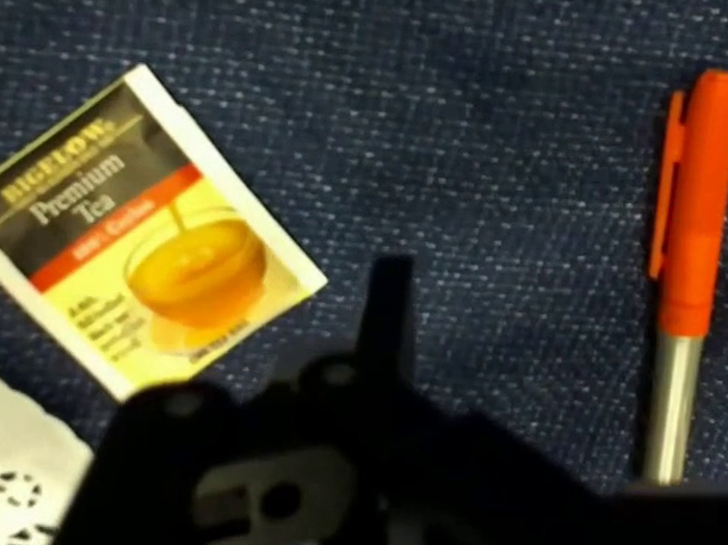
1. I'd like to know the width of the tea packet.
5.6 centimetres
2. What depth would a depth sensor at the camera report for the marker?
20.3 centimetres
